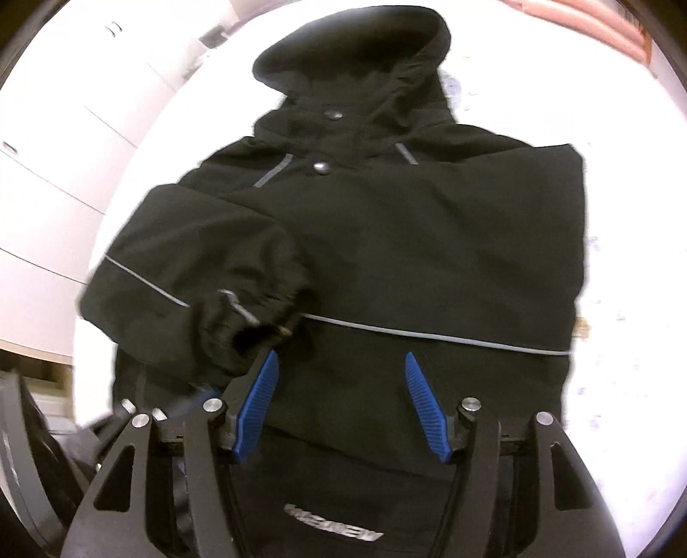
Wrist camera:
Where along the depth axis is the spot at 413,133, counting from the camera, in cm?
Depth: 23.1 cm.
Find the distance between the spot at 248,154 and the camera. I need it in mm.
I'd say 281 mm.
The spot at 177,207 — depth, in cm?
Depth: 24.0 cm.
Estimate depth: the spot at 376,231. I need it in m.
It's roughly 0.223 m from the lens.
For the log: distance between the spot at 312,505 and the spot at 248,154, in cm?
About 36.9 cm, straight-line.
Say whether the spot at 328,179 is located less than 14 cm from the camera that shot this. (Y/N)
N.
